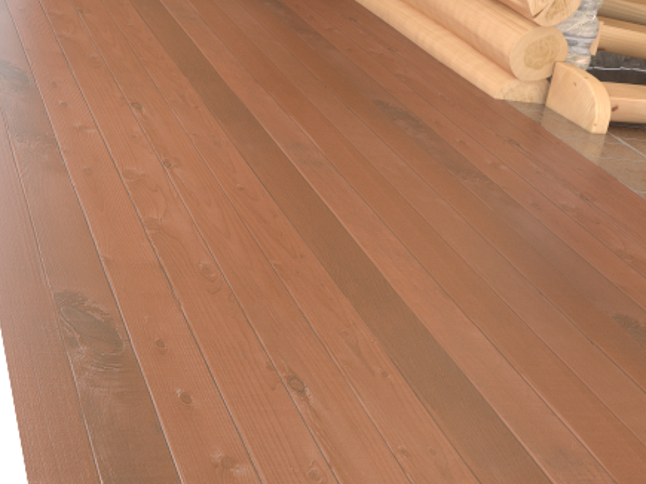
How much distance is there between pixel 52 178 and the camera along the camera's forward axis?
16.1 feet

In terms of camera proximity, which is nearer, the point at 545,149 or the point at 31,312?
the point at 31,312

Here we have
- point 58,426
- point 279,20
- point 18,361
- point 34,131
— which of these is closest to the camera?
point 58,426

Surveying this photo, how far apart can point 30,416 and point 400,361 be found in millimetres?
1163

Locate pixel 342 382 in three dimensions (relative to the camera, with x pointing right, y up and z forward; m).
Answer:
(0.06, -0.40, 3.76)

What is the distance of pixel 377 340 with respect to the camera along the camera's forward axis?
13.4ft

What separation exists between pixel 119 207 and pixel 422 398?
5.04 ft

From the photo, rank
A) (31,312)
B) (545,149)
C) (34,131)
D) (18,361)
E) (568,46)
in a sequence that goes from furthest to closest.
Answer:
1. (568,46)
2. (545,149)
3. (34,131)
4. (31,312)
5. (18,361)

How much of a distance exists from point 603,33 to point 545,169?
1828 millimetres

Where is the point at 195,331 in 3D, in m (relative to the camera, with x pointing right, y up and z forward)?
(-0.37, -0.26, 3.90)

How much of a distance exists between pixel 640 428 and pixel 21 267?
76.1 inches

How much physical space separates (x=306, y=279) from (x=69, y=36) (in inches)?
123

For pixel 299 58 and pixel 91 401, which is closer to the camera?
pixel 91 401

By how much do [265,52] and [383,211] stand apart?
2537 millimetres

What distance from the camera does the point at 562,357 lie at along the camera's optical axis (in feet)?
13.8

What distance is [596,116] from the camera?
7156 mm

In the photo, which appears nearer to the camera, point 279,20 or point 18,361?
point 18,361

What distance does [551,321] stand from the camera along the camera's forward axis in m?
4.47

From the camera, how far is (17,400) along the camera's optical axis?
3.35 meters

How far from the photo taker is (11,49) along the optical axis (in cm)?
654

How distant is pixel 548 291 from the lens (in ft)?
15.5

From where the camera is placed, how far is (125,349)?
3.71 m

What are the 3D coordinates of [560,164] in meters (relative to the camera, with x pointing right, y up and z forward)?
(1.17, 0.39, 6.44)
